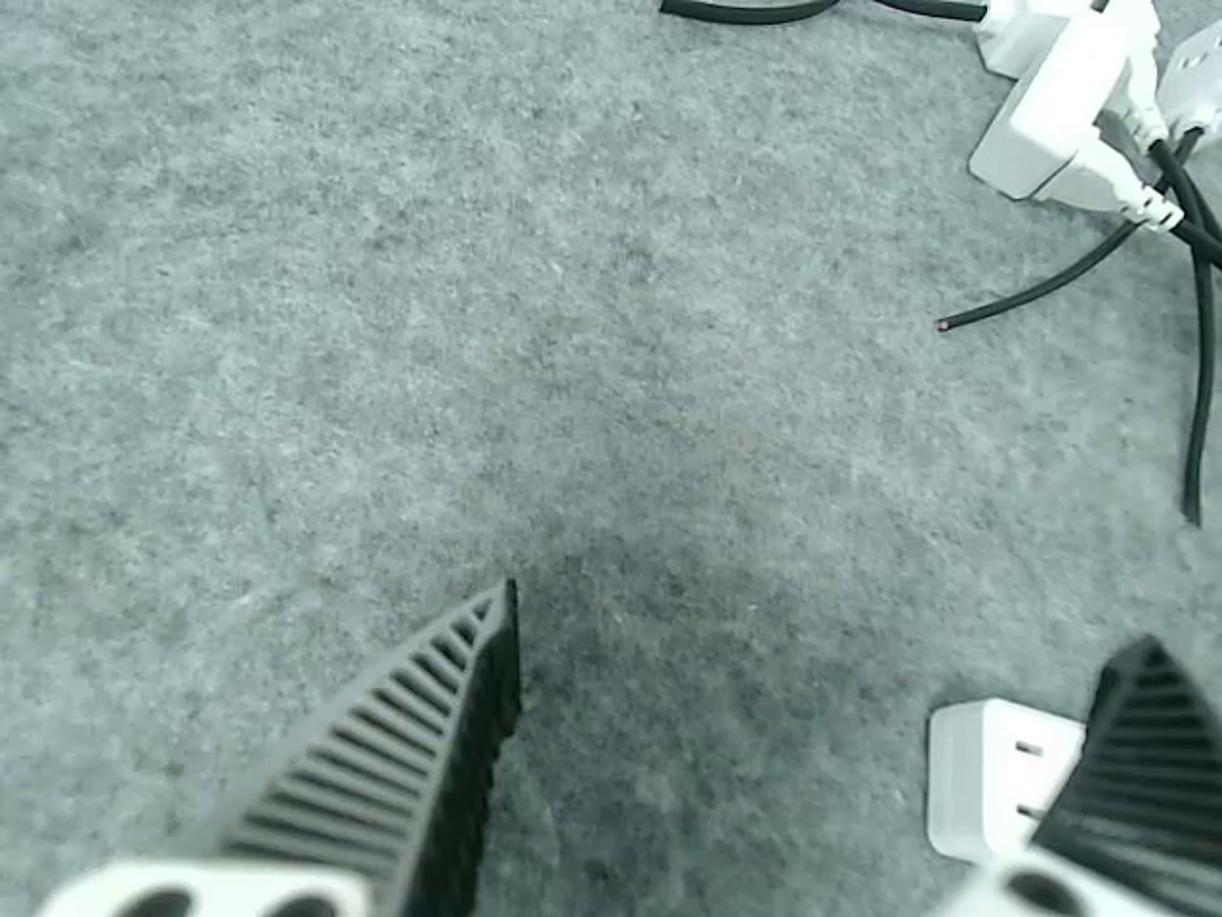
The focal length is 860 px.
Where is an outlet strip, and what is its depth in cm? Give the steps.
Location: (993, 774)
Edges: (968, 860), (1013, 702)
Apparent size = sqrt((1013 - 968)**2 + (860 - 702)**2) = 164 px
Physical size ~ 3.2 cm
Depth = focal length * physical size / apparent size = 860 * 3.2 / 164 = 16.8 cm
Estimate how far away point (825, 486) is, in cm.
20.4
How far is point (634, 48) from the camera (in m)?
0.248
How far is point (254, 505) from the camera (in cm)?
16.4
